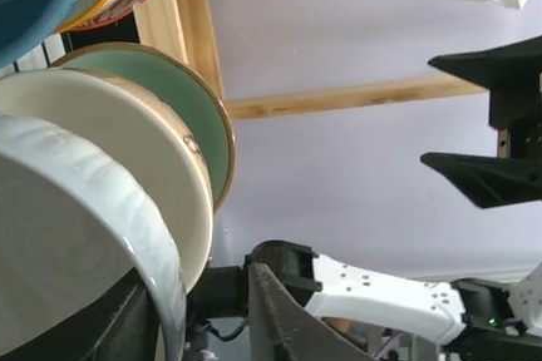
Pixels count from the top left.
### fingertips to the green bowl at (141, 64) under 5.7 centimeters? (Y/N)
N

### fingertips to the white bowl at (107, 110) under 4 centimeters? (Y/N)
N

